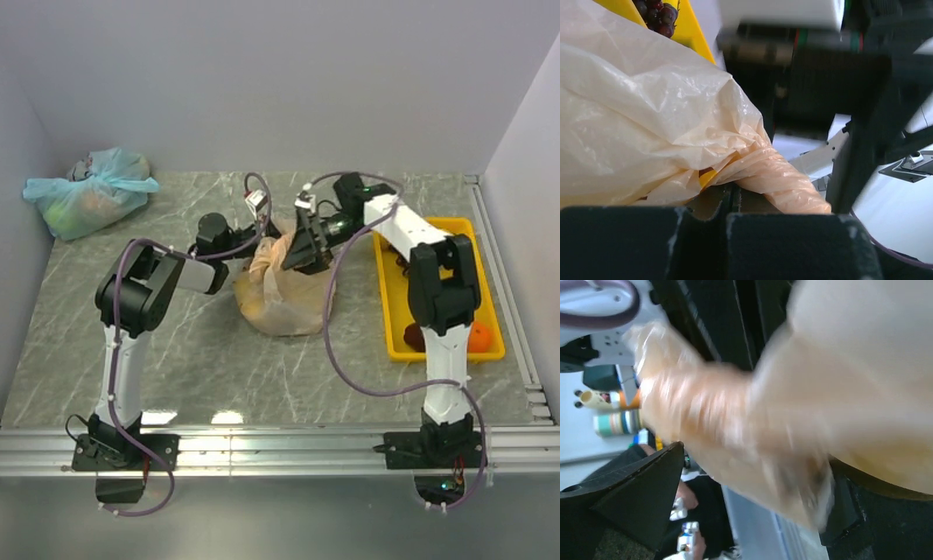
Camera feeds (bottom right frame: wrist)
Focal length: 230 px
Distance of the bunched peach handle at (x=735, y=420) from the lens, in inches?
3.5

